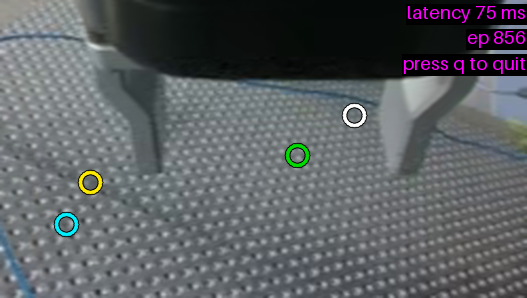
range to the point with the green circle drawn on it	69.6 cm
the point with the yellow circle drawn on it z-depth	54.9 cm
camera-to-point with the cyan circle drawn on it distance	50.4 cm
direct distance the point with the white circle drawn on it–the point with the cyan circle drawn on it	42.7 cm
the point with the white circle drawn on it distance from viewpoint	81.8 cm
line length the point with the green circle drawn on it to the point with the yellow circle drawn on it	23.8 cm
